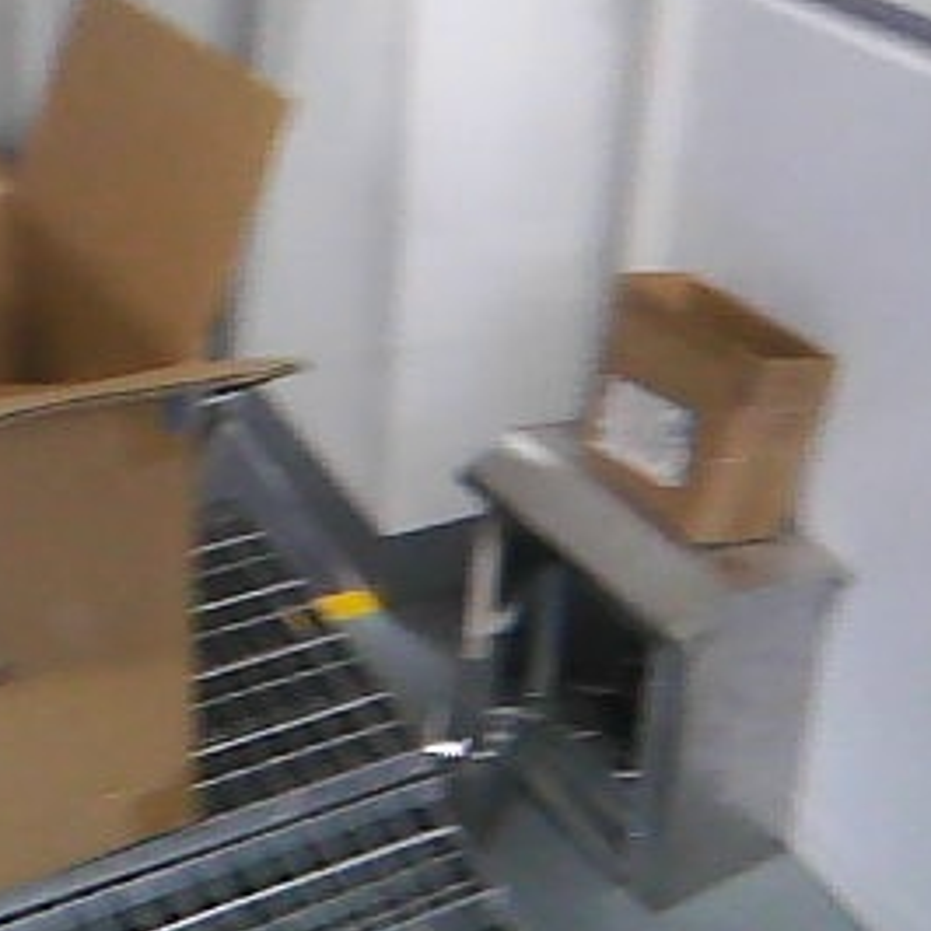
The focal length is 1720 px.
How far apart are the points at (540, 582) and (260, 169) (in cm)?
55.1
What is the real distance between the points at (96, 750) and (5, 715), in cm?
9.4
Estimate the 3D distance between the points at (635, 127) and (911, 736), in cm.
72.8
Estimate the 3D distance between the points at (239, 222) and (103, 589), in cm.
31.6
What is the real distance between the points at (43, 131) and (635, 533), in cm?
77.3
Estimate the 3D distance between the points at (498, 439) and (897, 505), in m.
0.556
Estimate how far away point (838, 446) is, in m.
1.624
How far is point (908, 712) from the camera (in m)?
1.674
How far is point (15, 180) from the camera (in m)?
1.728
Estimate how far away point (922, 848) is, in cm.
168.5
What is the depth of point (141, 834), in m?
1.493
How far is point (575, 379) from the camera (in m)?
2.090
